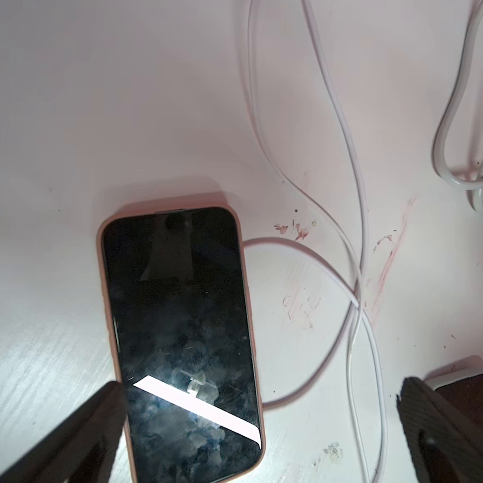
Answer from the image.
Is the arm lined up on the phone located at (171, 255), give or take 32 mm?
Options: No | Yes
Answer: No
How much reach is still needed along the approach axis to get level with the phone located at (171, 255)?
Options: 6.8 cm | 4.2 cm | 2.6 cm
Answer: 6.8 cm
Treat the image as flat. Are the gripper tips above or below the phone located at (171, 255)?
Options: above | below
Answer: below
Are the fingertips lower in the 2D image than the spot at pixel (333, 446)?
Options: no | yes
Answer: no
